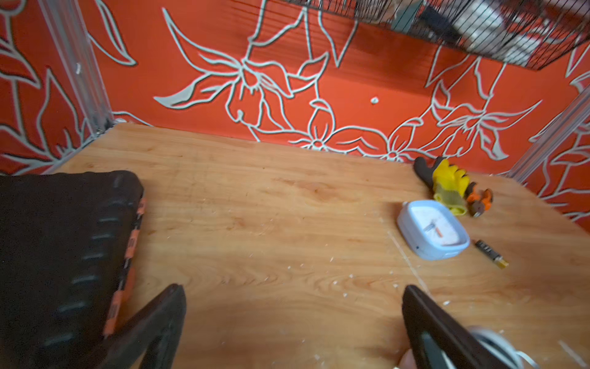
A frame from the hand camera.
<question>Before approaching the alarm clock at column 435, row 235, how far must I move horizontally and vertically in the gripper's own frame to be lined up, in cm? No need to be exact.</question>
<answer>Move the gripper 22 cm to the right and 13 cm down.</answer>
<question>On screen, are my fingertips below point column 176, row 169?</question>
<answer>Yes.</answer>
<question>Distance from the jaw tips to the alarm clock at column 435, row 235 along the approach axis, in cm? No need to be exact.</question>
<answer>Looks like 19 cm.</answer>
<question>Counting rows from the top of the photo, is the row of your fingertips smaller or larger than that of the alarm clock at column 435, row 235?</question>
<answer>The row number is larger for the fingertips.</answer>
